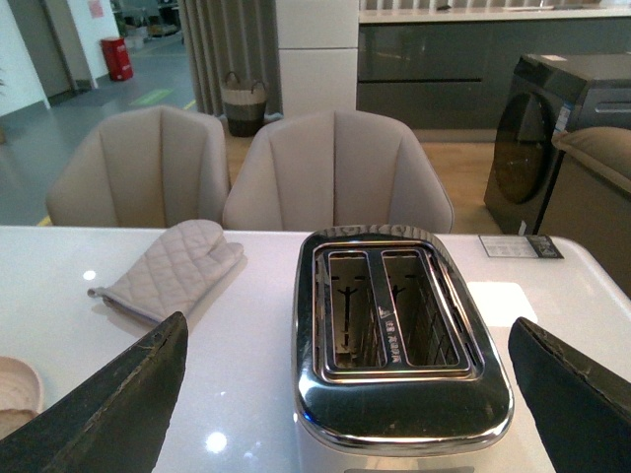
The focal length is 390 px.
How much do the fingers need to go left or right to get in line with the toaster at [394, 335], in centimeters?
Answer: right: 5.3 centimeters
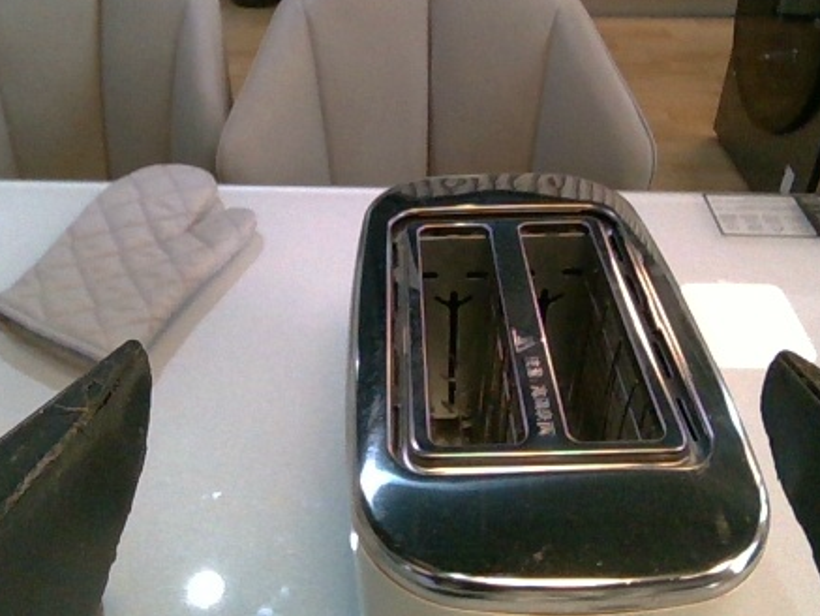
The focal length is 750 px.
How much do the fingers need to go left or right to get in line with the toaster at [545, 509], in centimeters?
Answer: right: 4.4 centimeters
